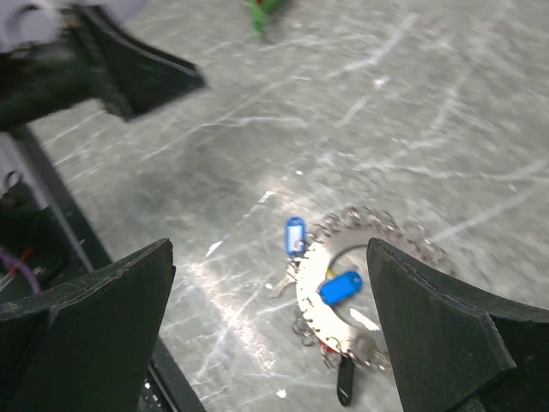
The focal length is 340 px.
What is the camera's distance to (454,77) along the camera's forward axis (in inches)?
16.19

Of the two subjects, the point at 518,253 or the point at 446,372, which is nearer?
the point at 446,372

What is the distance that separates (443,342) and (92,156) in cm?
58.3

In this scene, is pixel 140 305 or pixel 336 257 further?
pixel 336 257

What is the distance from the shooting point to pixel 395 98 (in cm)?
42.4

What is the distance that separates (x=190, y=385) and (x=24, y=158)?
0.496 meters

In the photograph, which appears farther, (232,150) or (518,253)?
(232,150)

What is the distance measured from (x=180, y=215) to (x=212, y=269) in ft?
0.300

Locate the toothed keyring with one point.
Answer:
(403, 233)

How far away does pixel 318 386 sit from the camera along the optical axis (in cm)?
32.6

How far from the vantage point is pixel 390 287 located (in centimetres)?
11.8

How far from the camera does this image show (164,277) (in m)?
0.136

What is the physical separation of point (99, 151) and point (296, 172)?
334 mm

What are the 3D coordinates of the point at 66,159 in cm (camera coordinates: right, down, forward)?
(-35.6, -7.5, 55.4)

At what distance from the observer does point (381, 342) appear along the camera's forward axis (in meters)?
0.325

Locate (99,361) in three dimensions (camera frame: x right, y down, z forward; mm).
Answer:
(-48, 42, 89)

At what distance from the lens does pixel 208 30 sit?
1.892 ft

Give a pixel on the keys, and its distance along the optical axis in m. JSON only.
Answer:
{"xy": [294, 234], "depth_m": 0.389}

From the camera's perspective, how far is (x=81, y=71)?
0.997ft
